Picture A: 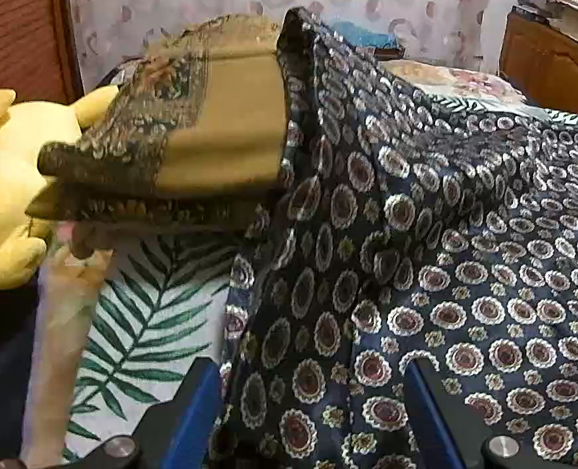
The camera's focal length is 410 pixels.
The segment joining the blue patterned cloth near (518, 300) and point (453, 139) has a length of 0.14 m.
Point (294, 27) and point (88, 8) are 2.01 m apart.
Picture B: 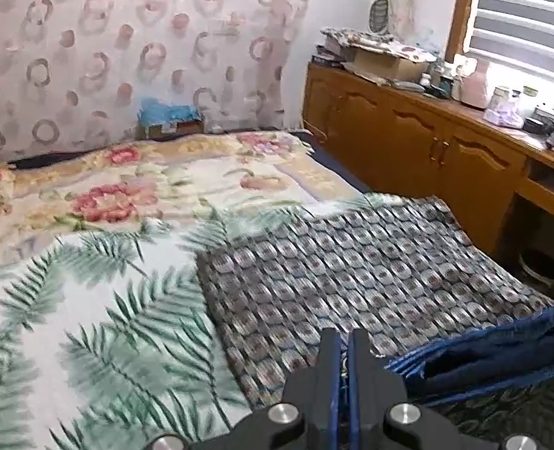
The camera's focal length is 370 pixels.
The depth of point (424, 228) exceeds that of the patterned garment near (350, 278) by 0.07 m.
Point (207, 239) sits 0.39 m from the camera.
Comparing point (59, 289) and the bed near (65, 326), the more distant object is point (59, 289).
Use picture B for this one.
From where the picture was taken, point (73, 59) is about 1.56 m away.
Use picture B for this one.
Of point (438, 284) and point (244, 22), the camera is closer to point (438, 284).
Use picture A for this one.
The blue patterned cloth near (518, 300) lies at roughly 0.17 m from the camera.
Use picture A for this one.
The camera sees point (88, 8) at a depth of 1.64 m.
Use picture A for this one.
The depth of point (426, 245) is 0.19 m.
